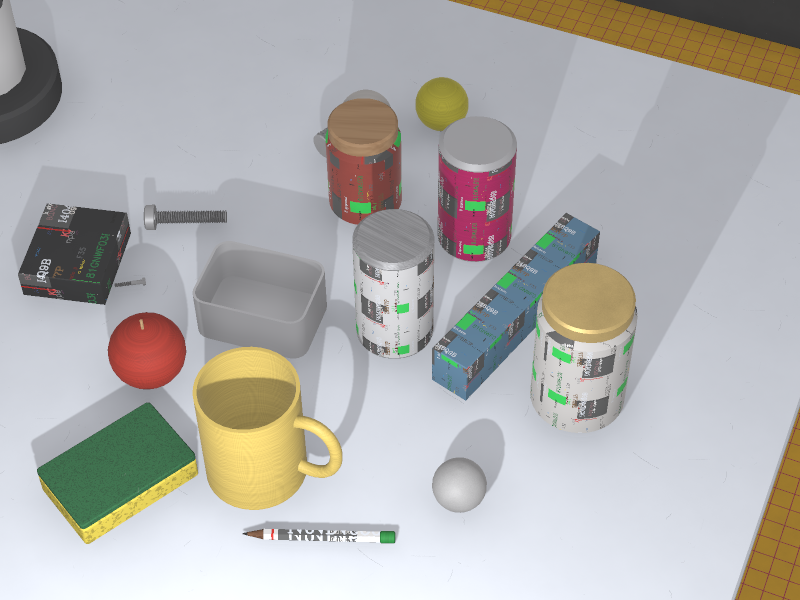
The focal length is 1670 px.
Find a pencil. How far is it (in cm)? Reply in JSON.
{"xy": [324, 535], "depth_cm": 128.7}
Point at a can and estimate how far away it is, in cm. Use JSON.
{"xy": [394, 283], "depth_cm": 132.8}
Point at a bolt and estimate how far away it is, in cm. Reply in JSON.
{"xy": [180, 217], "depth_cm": 149.5}
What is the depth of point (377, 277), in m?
1.326
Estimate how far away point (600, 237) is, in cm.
149.4
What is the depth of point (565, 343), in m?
1.271
